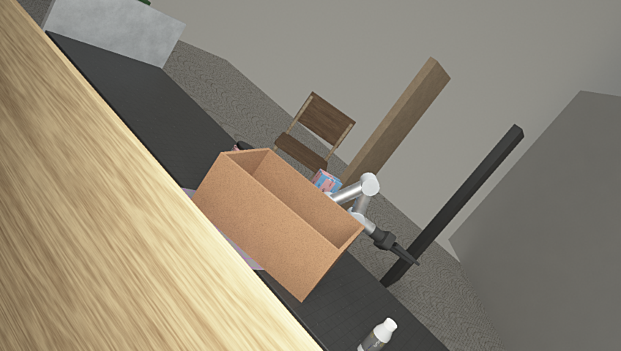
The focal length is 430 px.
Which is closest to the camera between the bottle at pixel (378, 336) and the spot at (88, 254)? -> the spot at (88, 254)
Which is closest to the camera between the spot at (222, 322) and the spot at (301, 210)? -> the spot at (222, 322)
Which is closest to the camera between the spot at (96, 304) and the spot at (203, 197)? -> the spot at (96, 304)
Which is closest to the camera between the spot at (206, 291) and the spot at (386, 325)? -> the spot at (206, 291)
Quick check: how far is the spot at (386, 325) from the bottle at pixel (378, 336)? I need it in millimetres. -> 33 mm
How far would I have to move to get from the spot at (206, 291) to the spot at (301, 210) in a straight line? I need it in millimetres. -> 701 mm
